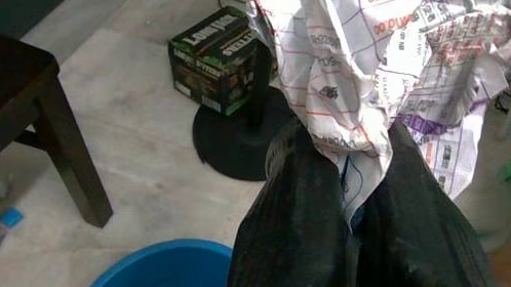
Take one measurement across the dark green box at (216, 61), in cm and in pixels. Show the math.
True span ≈ 22.2 cm
Endpoints: (195, 25), (243, 104)
Span in pixels = sqrt((243 - 195)^2 + (104 - 25)^2) = 92 px
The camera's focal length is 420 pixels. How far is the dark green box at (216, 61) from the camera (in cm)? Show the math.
Distance = focal length * true span / span in pixels = 420 * 22.2 / 92 = 101.3 cm
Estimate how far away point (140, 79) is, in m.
1.040
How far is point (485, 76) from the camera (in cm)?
8.5
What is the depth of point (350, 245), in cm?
6.8
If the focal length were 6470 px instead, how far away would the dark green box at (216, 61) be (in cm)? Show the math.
Distance = focal length * true span / span in pixels = 6470 * 22.2 / 92 = 1561.2 cm
